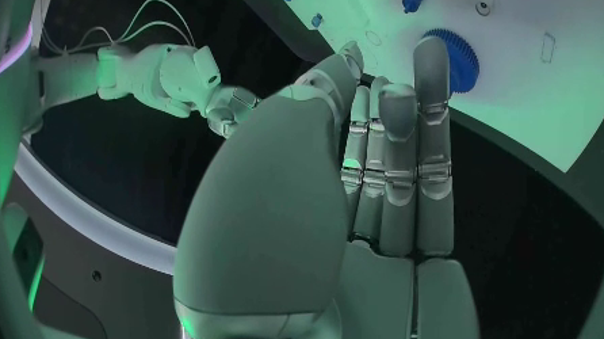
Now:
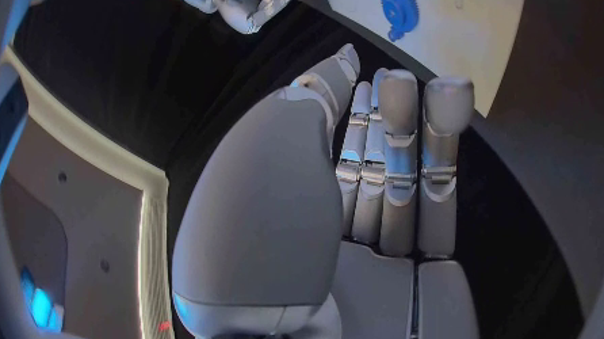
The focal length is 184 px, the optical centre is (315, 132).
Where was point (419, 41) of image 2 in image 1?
[473, 99]
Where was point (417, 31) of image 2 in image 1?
[472, 89]
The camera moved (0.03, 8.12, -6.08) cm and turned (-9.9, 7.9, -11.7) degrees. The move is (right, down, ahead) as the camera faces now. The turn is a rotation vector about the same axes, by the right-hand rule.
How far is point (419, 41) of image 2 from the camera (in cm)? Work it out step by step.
Same point in image 1: (473, 99)
Lens distortion: too large to triangulate
Depth by eye ≈ 22.7 cm
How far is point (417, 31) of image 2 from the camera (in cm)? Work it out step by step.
Same point in image 1: (472, 89)
Lens distortion: too large to triangulate
Depth by eye ≈ 21.7 cm
